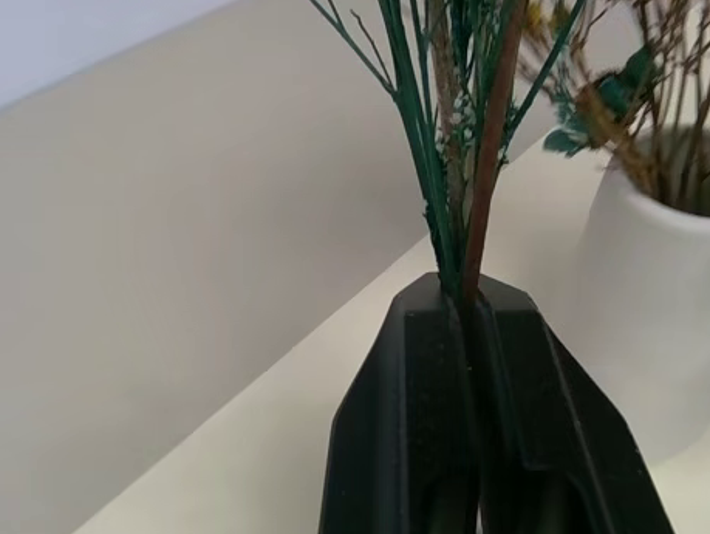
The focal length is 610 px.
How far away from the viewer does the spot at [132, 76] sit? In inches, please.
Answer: 22.2 inches.
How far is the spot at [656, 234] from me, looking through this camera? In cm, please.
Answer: 18.5 centimeters.
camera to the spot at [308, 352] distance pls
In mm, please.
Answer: 336 millimeters.
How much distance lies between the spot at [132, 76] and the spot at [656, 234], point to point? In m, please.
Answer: 0.510 meters.
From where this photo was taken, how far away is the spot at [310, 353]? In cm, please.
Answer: 33.6 centimeters.
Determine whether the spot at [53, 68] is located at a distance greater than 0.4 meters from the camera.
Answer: Yep.
